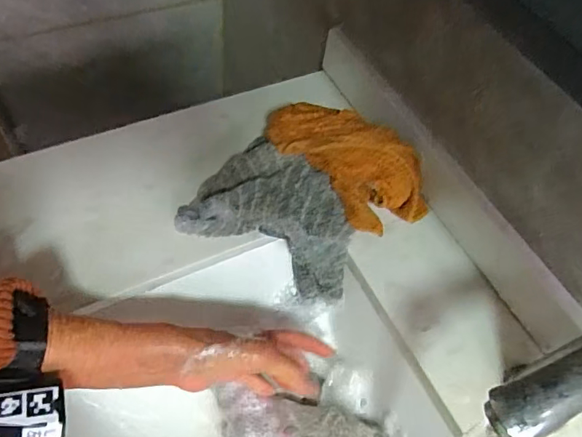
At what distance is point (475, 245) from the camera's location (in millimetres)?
443

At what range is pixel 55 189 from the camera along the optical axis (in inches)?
17.99

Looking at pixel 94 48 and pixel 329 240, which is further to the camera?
pixel 94 48

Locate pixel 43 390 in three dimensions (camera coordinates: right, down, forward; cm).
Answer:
(-15.5, 10.7, 30.2)

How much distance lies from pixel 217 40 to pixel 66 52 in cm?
27.5

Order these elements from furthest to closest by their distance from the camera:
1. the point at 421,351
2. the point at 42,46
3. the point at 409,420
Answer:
the point at 42,46, the point at 409,420, the point at 421,351

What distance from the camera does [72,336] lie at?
331 mm

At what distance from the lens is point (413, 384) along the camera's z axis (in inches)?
17.27

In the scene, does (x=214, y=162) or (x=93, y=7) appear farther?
(x=93, y=7)

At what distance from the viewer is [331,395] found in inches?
19.03

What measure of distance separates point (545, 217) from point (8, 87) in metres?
0.764

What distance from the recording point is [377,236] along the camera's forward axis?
45.6 cm

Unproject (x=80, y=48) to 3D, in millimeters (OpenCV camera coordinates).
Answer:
(-336, -271, 771)

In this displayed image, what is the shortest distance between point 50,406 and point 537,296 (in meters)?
0.360

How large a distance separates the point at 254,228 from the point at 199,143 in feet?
0.360

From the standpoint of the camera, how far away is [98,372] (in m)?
0.342

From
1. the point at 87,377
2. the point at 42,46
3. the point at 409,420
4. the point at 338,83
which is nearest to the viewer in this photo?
the point at 87,377

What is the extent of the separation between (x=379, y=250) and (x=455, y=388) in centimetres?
13.0

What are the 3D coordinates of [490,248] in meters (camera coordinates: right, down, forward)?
(0.172, 0.026, 0.432)

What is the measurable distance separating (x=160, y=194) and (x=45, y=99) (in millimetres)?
487

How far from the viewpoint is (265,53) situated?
0.931 metres

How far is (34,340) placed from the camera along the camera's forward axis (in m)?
0.317

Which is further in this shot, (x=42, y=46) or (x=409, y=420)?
(x=42, y=46)
